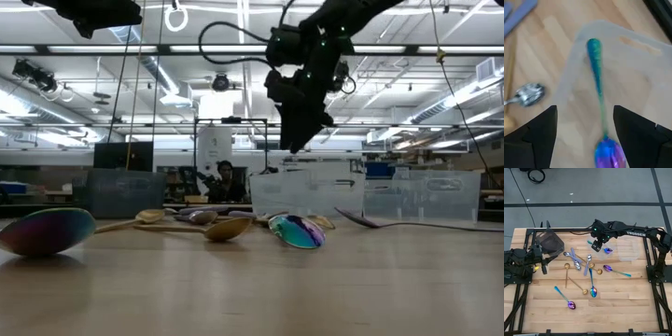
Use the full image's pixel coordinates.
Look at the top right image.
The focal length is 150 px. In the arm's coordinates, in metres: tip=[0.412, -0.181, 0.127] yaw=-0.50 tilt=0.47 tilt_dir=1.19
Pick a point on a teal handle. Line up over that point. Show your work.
Teal handle: at (598, 93)
Where the gripper would land: (585, 105)
Offset right in the image ≈ 0.019 m
Offset up in the image ≈ 0.019 m
Image right, in the arm's axes = (cos(yaw), sin(yaw)) = (cos(-0.50), sin(-0.50)) = (0.878, -0.479)
Image up, in the arm's axes = (-sin(yaw), cos(yaw)) = (0.479, 0.878)
Move = offset right × image right + offset up × image up = 0.019 × (0.878, -0.479) + 0.019 × (0.479, 0.878) = (0.026, 0.008) m
Goal = tip + move = (0.412, -0.181) + (0.026, 0.008) = (0.438, -0.173) m
Length of the move = √(0.026² + 0.008²) = 0.027 m
Lined up before the move (within 0.02 m)? 0.027 ≥ 0.02, so no
